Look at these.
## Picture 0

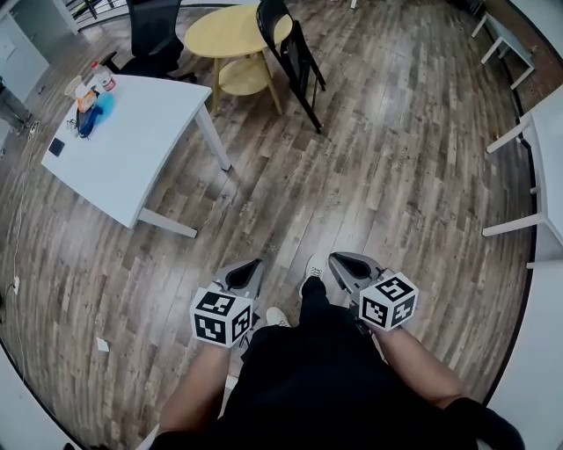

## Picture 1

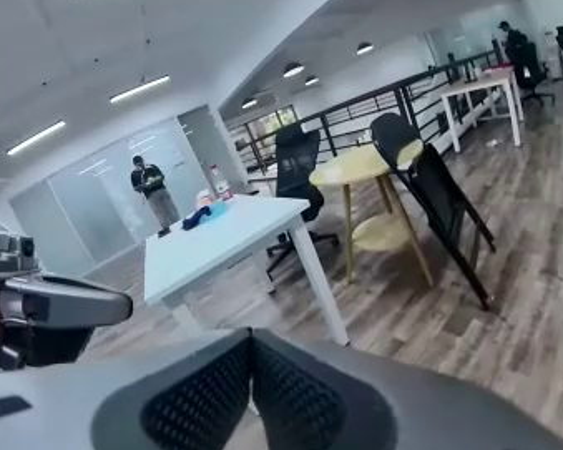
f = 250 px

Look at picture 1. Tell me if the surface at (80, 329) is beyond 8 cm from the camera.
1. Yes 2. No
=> 1
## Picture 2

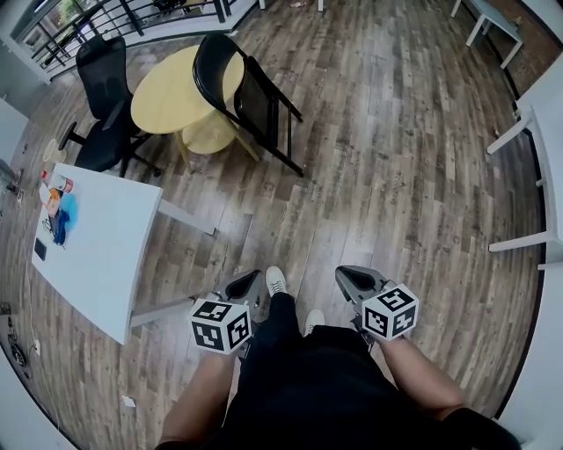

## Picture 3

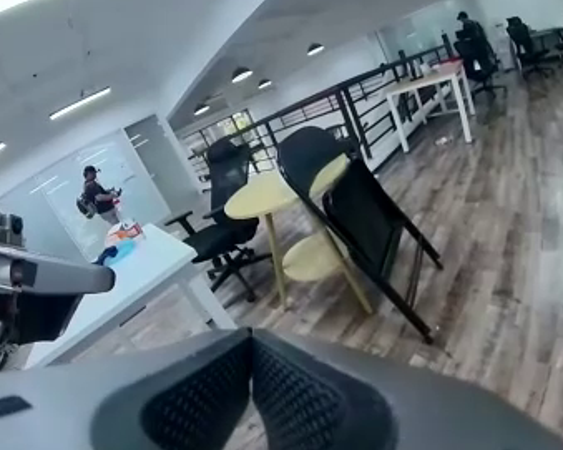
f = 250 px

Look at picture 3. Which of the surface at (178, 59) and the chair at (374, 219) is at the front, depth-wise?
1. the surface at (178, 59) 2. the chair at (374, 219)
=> 2
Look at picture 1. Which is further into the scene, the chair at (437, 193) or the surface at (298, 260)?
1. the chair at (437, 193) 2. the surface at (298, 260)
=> 2
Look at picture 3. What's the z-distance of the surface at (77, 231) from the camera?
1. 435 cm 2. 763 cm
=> 1
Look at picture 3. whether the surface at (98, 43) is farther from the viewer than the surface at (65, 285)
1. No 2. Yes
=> 2
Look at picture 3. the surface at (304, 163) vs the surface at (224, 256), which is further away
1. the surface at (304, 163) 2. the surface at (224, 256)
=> 2
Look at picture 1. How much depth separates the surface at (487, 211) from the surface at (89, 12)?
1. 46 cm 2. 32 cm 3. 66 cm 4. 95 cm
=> 3
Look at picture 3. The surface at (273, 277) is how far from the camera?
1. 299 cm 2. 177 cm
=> 2
